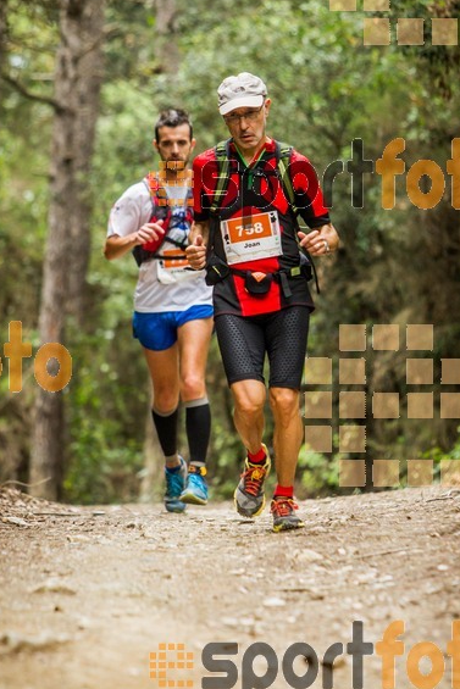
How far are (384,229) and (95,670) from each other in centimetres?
2062

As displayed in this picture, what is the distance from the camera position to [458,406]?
2637 centimetres

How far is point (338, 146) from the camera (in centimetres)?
3129

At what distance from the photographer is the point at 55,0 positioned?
24.1 metres

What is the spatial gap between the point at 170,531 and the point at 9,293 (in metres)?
29.1

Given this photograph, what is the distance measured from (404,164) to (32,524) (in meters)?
13.3

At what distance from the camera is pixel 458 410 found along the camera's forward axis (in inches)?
1036

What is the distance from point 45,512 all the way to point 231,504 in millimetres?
6499

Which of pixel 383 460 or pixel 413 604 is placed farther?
pixel 383 460

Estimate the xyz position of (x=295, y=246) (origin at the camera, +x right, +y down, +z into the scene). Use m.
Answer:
(0.39, -0.57, 13.60)

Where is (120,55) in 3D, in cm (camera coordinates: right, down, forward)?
(-235, -618, 4975)

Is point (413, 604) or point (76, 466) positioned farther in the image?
point (76, 466)

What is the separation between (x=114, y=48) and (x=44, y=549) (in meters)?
37.7

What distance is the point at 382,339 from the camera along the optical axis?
92.7ft

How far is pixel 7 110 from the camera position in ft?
187

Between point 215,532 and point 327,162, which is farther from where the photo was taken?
point 327,162

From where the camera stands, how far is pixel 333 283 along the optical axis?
30.2m

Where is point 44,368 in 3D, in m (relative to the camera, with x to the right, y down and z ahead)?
(-2.99, 0.39, 37.49)

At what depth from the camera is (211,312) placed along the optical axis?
16128mm

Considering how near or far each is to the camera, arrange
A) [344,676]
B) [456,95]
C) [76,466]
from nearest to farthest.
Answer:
[344,676] < [456,95] < [76,466]

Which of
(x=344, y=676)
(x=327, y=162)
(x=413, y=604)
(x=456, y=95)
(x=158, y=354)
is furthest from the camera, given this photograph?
(x=327, y=162)

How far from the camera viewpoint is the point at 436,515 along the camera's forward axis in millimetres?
14350

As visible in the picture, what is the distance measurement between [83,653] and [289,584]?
95.2 inches
